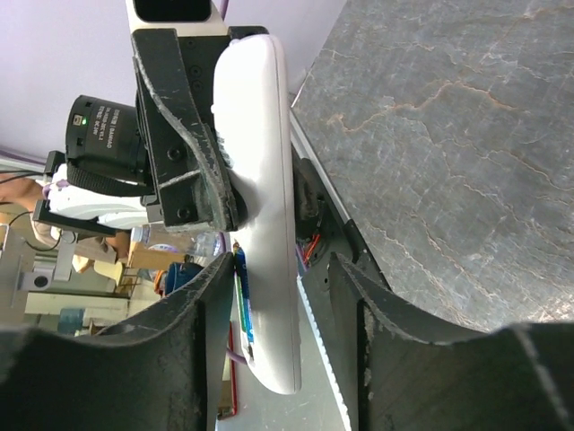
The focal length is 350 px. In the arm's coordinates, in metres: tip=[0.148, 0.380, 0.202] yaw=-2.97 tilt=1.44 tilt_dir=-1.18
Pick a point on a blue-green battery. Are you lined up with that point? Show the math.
Blue-green battery: at (243, 301)
Spot straight below the gripper: (517, 301)
Gap right in the image ≈ -0.005 m
Gap up in the image ≈ -0.018 m
Image right, in the arm's axes = (cos(yaw), sin(yaw)) = (cos(-2.97), sin(-2.97)) = (-0.985, -0.171)
Image up, in the arm's axes = (-sin(yaw), cos(yaw)) = (0.171, -0.985)
Move = gap right × image right + gap up × image up = -0.005 × (-0.985, -0.171) + (-0.018) × (0.171, -0.985) = (0.002, 0.019) m
Target = tip + move = (0.148, 0.380) + (0.002, 0.019) = (0.150, 0.399) m
Length of the move = √(0.002² + 0.019²) = 0.019 m
Lined up (within 0.02 m)? 0.019 < 0.02, so yes
